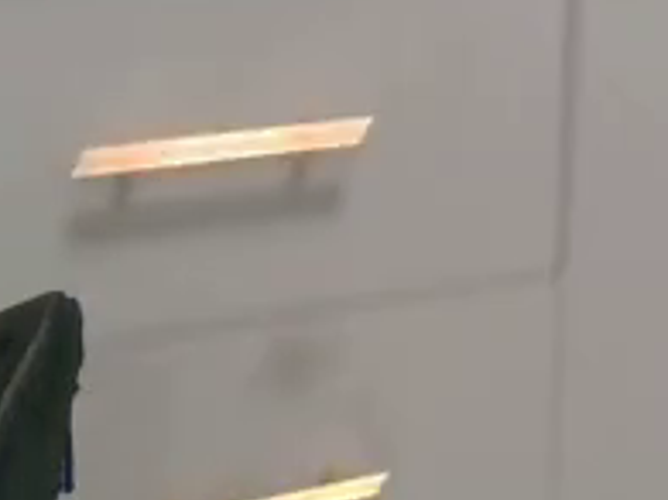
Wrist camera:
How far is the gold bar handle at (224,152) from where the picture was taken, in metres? 0.616 metres.
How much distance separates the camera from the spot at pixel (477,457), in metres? 0.766 metres.
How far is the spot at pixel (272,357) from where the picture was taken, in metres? 0.684 metres.
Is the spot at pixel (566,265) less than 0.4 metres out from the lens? Nope.
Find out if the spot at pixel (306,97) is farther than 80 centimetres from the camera Nope.
